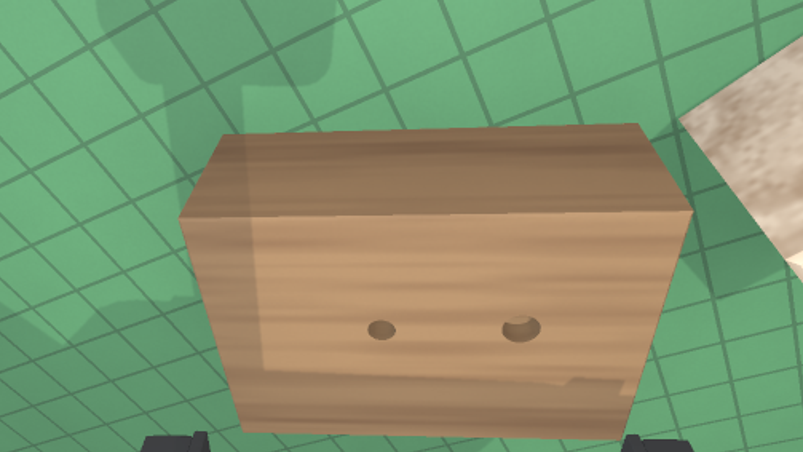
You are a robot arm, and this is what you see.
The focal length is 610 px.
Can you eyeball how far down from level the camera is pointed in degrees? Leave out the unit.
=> 54
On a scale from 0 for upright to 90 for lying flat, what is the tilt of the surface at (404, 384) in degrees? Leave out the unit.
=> 90
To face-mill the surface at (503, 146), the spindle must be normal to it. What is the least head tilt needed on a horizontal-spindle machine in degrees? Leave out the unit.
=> 0
